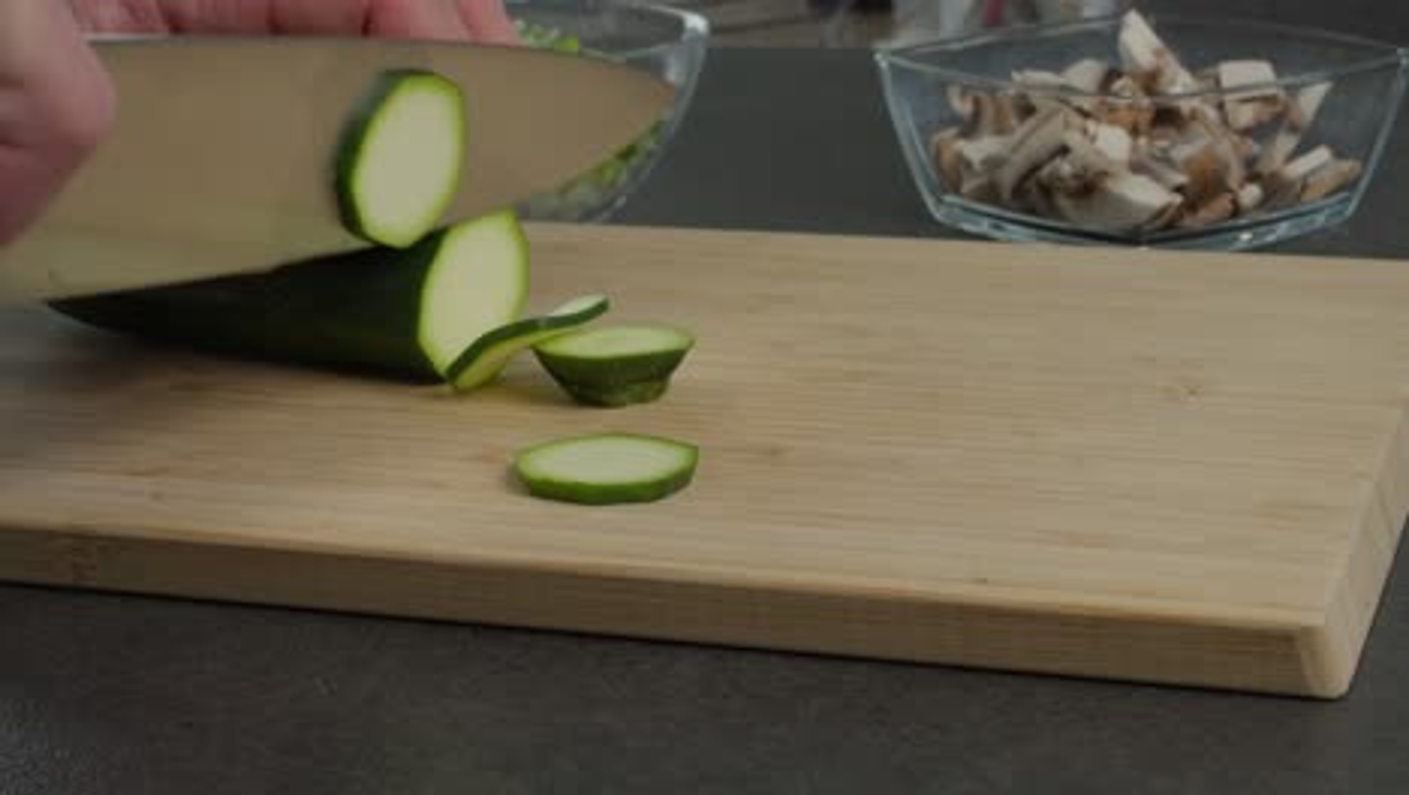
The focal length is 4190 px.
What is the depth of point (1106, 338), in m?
1.16
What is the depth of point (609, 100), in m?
1.22
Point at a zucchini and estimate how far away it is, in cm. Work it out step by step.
Position in the image: (341, 302)
Edges: (58, 308), (522, 284)
Size in the image = √((522 − 58)² + (308 − 284)²) = 465 px
Real size ≈ 13.0 cm
Distance from the camera = focal length × real size / size in the image = 4190 × 13.0 / 465 = 117.1 cm
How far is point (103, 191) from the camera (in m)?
1.11
